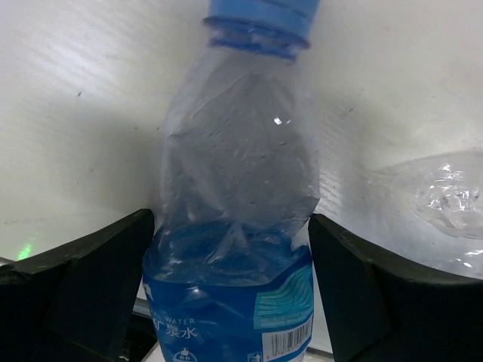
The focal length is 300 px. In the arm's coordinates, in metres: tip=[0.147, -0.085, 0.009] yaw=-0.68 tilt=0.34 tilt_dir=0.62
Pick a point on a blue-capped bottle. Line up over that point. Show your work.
Blue-capped bottle: pixel (229, 284)
Going straight down, the gripper lands at: (229, 216)
Error right in the picture ≈ -0.002 m
Error up in the picture ≈ -0.010 m
Picture right, in the arm's axes = (cos(yaw), sin(yaw)) = (cos(-0.68), sin(-0.68)) = (0.778, -0.629)
Picture up, in the arm's axes = (-sin(yaw), cos(yaw)) = (0.629, 0.778)
Move = error right · picture right + error up · picture up = -0.002 · (0.778, -0.629) + (-0.010) · (0.629, 0.778) = (-0.008, -0.007) m
Target = tip + move = (0.147, -0.085) + (-0.008, -0.007) = (0.139, -0.092) m
Distance to move = √((-0.008)² + (-0.007)²) = 0.011 m
Lined up to begin with (within 0.02 m)? 0.011 < 0.02, so yes
